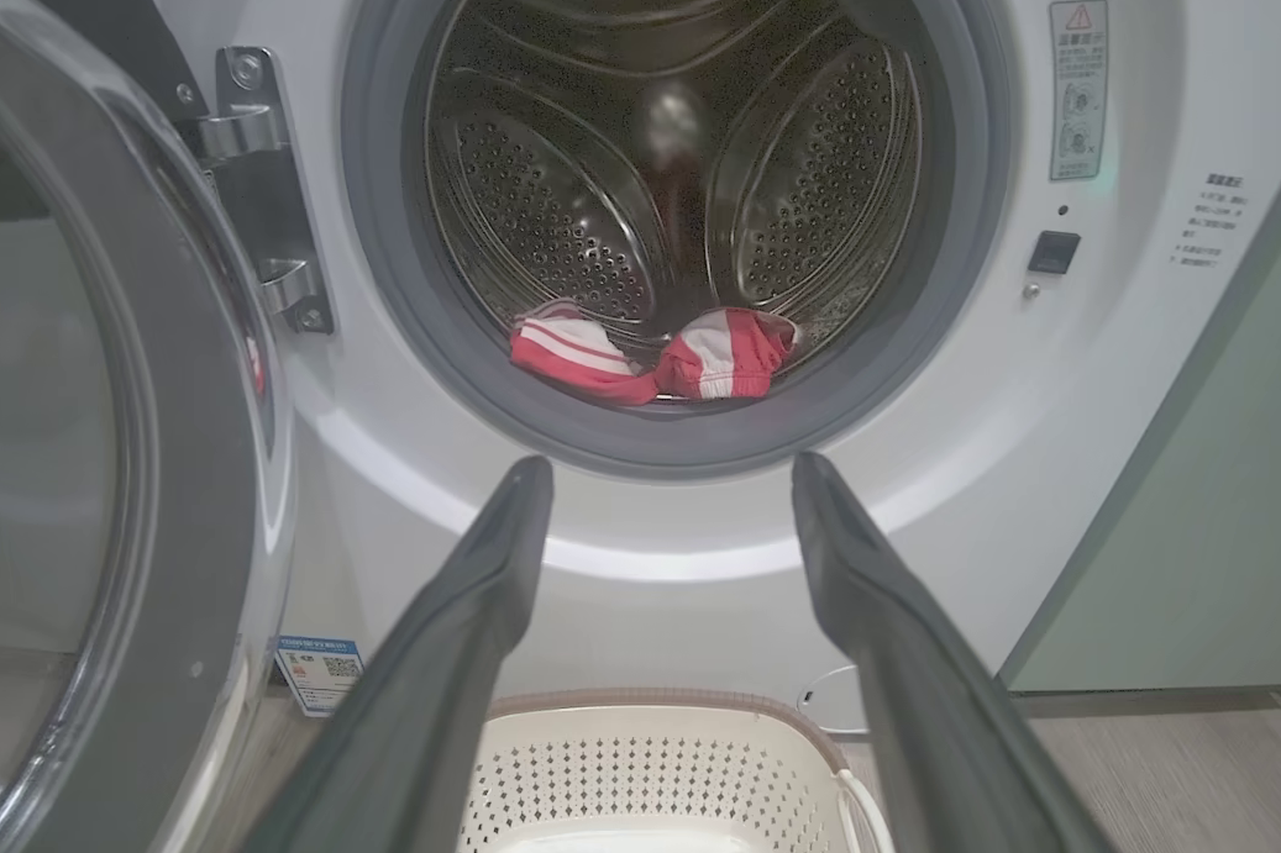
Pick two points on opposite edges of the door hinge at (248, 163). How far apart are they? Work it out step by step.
Actual size ≈ 12.3 cm
Edges: (222, 48), (282, 312)
Apparent size = sqrt((282 - 222)^2 + (312 - 48)^2) = 271 px
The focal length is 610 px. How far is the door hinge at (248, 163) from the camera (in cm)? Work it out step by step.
Depth = focal length * actual size / apparent size = 610 * 12.3 / 271 = 27.7 cm
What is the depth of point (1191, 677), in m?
0.581
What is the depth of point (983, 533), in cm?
43.1
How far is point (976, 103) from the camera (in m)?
0.293
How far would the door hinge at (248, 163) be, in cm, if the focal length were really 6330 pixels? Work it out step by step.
Depth = focal length * actual size / apparent size = 6330 * 12.3 / 271 = 287.3 cm
